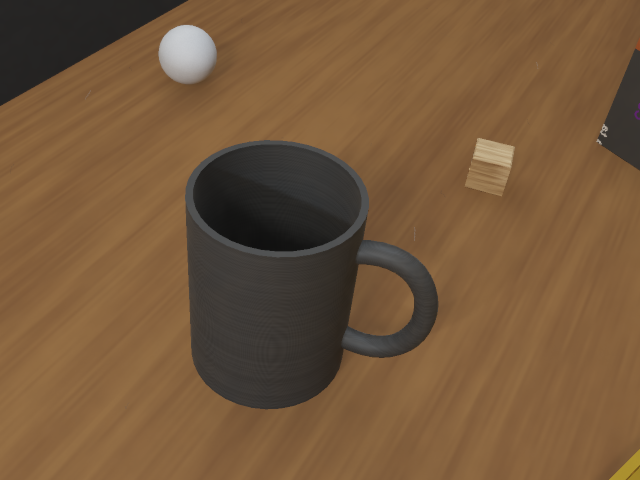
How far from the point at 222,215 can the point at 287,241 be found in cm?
3.9

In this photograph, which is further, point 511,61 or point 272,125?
point 511,61

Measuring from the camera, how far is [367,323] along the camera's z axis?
1.229ft

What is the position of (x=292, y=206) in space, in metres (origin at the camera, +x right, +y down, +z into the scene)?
(-0.013, -0.015, 0.342)

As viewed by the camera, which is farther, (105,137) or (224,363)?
(105,137)

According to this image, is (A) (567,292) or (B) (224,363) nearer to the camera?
(B) (224,363)

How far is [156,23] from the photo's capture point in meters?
0.59

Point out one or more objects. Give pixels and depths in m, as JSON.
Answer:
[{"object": "ball", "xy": [187, 54], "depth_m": 0.495}, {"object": "mug", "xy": [285, 299], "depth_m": 0.284}]

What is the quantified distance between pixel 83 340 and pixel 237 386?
82 mm

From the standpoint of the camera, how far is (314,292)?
28.6cm

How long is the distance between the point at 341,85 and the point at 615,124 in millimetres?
191

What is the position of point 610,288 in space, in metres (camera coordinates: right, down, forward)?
(0.160, 0.027, 0.410)

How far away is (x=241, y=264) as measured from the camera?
10.75 inches

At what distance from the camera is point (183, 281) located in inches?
15.13

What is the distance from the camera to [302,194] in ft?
1.10

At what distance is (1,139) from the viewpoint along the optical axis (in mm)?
458

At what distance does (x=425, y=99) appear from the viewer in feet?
1.77

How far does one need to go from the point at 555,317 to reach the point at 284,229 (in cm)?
15.2
